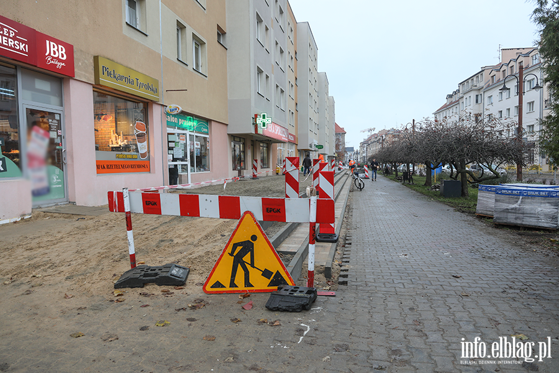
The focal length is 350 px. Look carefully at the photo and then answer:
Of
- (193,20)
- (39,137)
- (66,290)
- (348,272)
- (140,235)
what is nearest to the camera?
(66,290)

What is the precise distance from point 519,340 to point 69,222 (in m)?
8.07

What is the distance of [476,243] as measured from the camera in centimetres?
699

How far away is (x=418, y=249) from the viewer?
6539 mm

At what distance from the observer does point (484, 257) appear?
19.5 ft

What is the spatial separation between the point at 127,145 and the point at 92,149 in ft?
6.76

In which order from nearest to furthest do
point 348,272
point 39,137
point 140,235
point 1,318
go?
point 1,318 < point 348,272 < point 140,235 < point 39,137

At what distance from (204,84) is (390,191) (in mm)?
12078

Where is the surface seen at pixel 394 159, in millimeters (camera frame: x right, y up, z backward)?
(11723, 2764, -35375)

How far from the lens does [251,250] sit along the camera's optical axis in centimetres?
409

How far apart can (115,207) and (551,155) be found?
34.9 ft

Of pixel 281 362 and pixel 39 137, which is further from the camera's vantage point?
pixel 39 137

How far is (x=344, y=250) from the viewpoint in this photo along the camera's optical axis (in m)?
6.63

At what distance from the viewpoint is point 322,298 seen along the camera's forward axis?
4.00 m

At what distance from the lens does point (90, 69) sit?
9453 mm

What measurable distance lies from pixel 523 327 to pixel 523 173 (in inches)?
1525

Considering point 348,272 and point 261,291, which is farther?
point 348,272

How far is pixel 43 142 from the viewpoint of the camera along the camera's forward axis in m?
8.35

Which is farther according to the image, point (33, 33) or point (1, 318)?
point (33, 33)

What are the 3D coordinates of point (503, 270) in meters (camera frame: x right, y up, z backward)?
(3.33, -1.24, -5.14)

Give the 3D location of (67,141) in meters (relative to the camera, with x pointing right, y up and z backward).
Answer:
(-5.50, 1.17, -8.97)

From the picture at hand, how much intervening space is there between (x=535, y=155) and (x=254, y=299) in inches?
760

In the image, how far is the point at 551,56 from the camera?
8648mm
